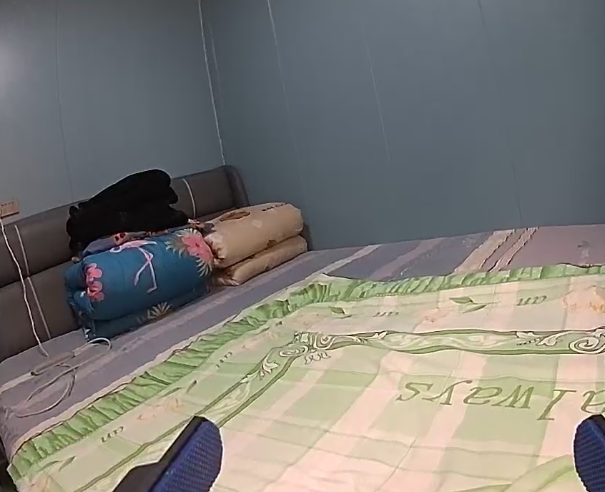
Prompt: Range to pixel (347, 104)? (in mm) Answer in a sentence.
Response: Measured from the camera, pixel (347, 104) is 2158 mm away.

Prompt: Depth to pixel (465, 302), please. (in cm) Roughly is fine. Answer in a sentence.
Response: From where the picture was taken, pixel (465, 302) is about 95 cm away.

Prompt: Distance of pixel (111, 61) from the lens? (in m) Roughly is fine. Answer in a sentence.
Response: Along the camera's viewing axis, pixel (111, 61) is 2.36 m out.

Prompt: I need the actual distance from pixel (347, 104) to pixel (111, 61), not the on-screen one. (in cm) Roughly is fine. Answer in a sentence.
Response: The segment joining pixel (347, 104) and pixel (111, 61) has a length of 150 cm.

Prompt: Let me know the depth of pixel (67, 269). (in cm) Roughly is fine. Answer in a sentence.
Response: The estimated depth of pixel (67, 269) from the camera is 189 cm.

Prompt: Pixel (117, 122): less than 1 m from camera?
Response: nope

